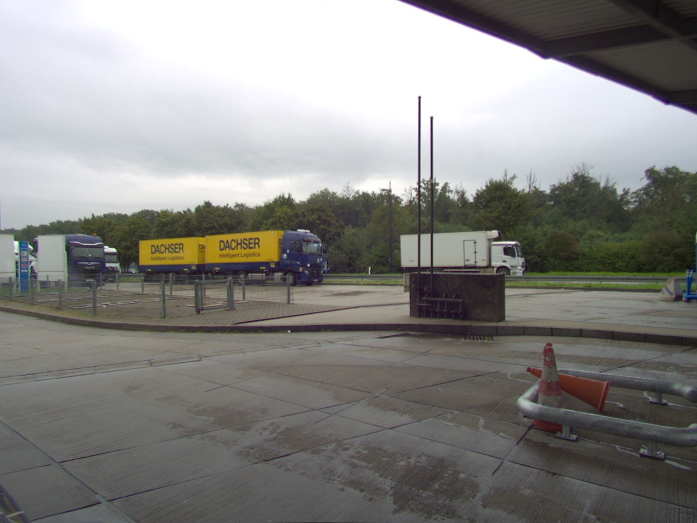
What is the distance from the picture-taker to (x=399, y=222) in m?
50.5

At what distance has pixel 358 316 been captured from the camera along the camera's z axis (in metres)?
11.2

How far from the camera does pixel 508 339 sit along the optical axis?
8.86 m

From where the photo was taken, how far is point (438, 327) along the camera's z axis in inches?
373

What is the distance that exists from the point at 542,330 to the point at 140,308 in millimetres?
11436

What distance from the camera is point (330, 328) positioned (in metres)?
9.55

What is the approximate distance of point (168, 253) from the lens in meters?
37.4

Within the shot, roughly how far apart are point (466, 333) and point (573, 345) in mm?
2069

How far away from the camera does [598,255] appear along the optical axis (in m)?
40.8

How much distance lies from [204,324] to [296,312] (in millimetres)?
2984

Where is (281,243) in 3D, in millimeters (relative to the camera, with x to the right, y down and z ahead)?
(-4988, -1279, 31750)

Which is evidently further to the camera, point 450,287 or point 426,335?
point 450,287

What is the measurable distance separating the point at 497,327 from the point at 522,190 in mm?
40375

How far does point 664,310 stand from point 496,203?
103 ft

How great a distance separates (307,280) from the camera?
30.4m

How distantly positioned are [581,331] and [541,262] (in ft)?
121

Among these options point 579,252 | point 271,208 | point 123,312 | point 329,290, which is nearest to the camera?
point 123,312

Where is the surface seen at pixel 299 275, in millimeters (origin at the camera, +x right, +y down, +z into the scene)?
(-3495, 977, 30550)

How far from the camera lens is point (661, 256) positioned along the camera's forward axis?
36283 mm

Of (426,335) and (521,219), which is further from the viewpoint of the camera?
(521,219)

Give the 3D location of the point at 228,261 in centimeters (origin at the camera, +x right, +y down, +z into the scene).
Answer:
(-957, 2, 3395)

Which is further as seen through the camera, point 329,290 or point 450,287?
point 329,290

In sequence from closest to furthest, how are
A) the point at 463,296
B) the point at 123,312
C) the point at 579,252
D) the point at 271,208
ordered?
the point at 463,296, the point at 123,312, the point at 579,252, the point at 271,208
